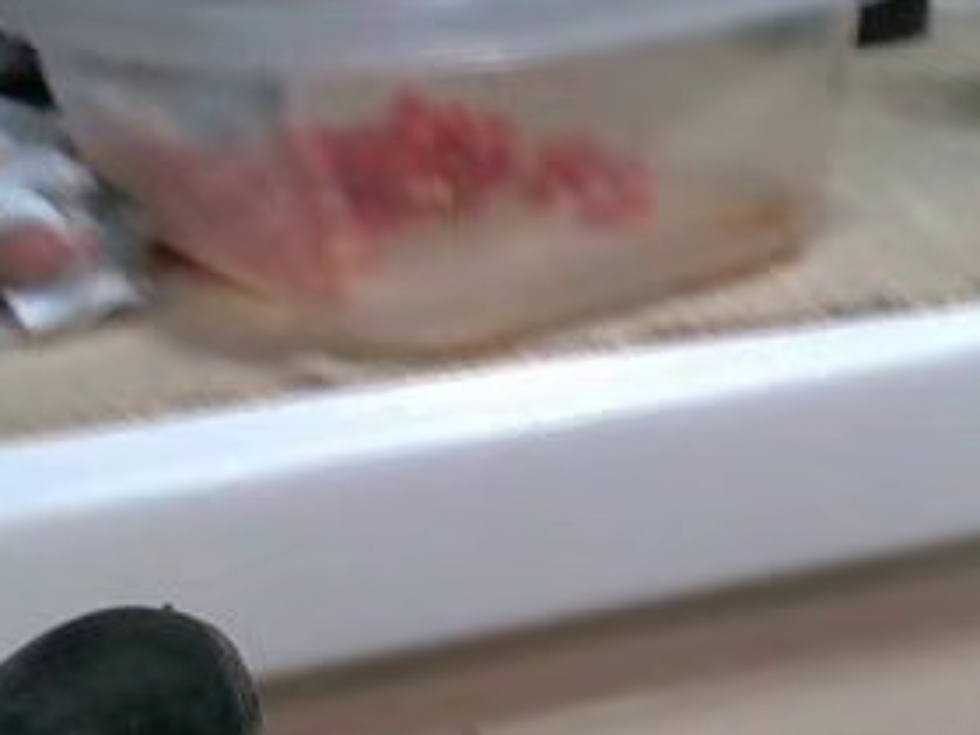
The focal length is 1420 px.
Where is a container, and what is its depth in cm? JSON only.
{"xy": [463, 131], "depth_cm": 20.6}
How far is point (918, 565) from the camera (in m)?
0.254
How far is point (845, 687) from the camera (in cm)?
26.2
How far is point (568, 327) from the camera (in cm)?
23.8
